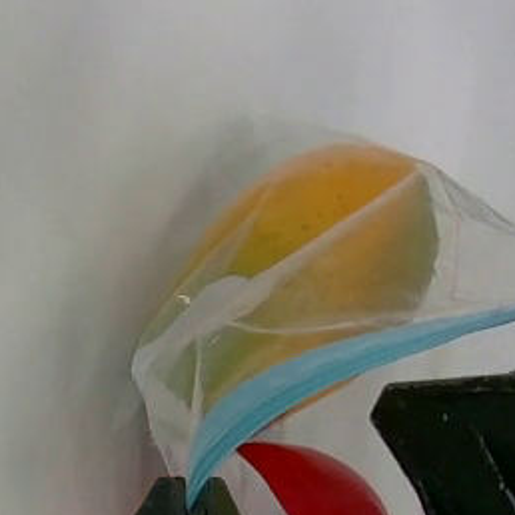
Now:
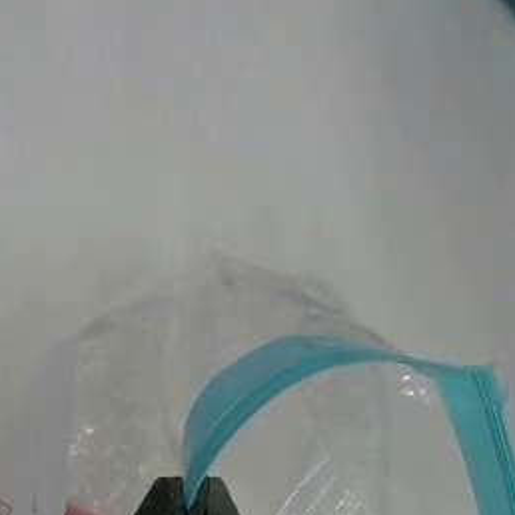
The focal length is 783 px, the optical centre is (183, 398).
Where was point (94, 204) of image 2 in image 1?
[169, 48]
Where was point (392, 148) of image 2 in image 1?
[486, 135]
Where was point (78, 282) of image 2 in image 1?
[119, 136]
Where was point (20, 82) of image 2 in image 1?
out of view
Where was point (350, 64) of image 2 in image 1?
[479, 22]
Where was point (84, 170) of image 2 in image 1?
[171, 1]
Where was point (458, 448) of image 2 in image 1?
hidden
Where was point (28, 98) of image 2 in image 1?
out of view
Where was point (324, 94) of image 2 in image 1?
[444, 42]
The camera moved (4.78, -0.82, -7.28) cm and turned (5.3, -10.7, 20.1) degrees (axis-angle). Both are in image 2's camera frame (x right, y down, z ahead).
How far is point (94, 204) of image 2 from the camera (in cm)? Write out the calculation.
Match in image 1: (169, 48)
Lens distortion: small
With the camera's turn undone = (169, 48) rotated by (-5.3, 10.7, -20.1) degrees = (208, 130)
Shift in x = 208 - 94 = 114 px
Pixels from centre = 208 - 183 = 25 px
Depth = (focal length × move right - pixels from centre × move ahead) / shift = (783 × 4.78 - 25 × (-7.28)) / 114 = (3742.74 - (-182)) / 114 = 3924.74 / 114 = 34.4 cm
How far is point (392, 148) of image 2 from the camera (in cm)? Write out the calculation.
Match in image 1: (486, 135)
Lens distortion: small
With the camera's turn undone = (486, 135) rotated by (-5.3, 10.7, -20.1) degrees = (546, 77)
Shift in x = 546 - 392 = 154 px
Pixels from centre = 546 - 183 = 363 px
Depth = (focal length × move right - pixels from centre × move ahead) / shift = (783 × 4.78 - 363 × (-7.28)) / 154 = (3742.74 - (-2642.64)) / 154 = 6385.38 / 154 = 41.5 cm
